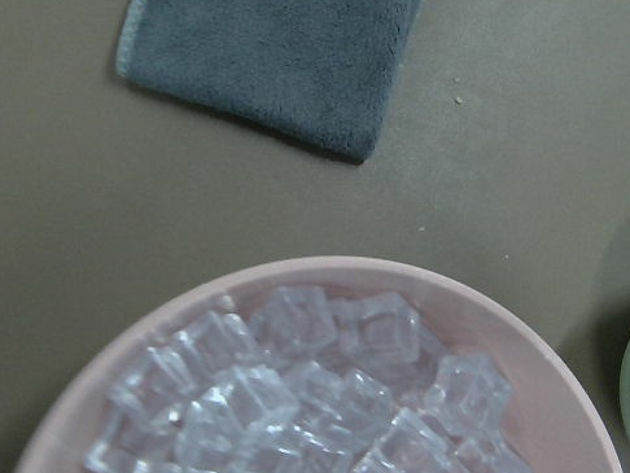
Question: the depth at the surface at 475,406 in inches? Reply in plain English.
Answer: About 9 inches from the camera.

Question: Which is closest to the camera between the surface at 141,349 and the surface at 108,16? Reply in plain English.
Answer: The surface at 141,349 is closer.

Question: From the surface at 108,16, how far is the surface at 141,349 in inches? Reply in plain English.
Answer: Estimated: 6 inches.

